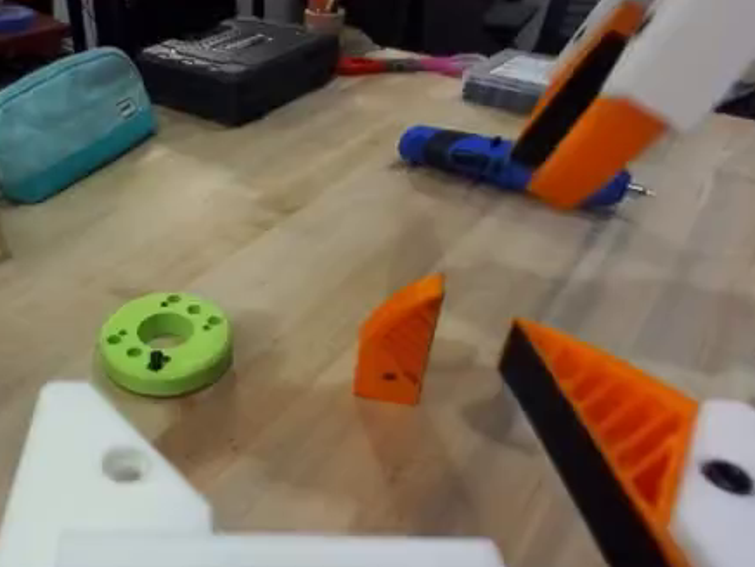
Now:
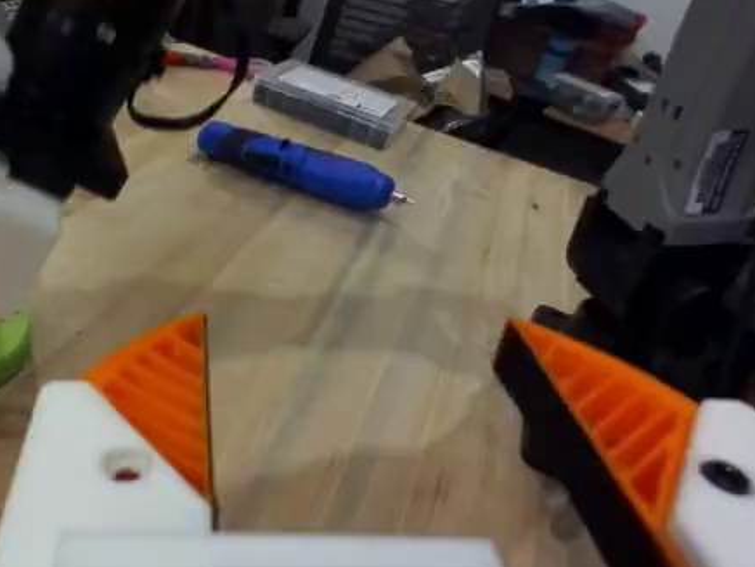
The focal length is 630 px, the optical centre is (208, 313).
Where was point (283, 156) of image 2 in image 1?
[493, 156]
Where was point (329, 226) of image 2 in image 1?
[548, 227]
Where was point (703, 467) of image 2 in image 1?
on the gripper
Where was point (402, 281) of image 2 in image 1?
[639, 286]
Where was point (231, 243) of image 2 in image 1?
[432, 250]
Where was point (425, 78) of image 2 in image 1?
hidden
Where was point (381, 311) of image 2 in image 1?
[610, 319]
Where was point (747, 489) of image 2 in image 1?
on the gripper
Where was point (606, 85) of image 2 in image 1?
out of view
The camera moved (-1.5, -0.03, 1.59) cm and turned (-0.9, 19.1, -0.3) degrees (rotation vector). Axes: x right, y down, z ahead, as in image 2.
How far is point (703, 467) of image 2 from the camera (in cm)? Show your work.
In image 1: it moves with the camera, so can't triangulate
Estimated depth ≈ 11.7 cm
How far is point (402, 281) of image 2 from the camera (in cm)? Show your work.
In image 1: (639, 286)
Lens distortion: small
Without the rotation = (639, 286) rotated by (0.9, -19.1, 0.3) degrees = (380, 282)
Disparity in x = 380 - 402 = -22 px
Pixels from centre = 380 - 208 = 172 px
Depth = (focal length · move right - pixels from centre · move ahead) / disparity = (630 · (-1.5) - 172 · 1.59) / (-22) = (-945 - 273.48) / (-22) = -1218.48 / (-22) = 55.4 cm
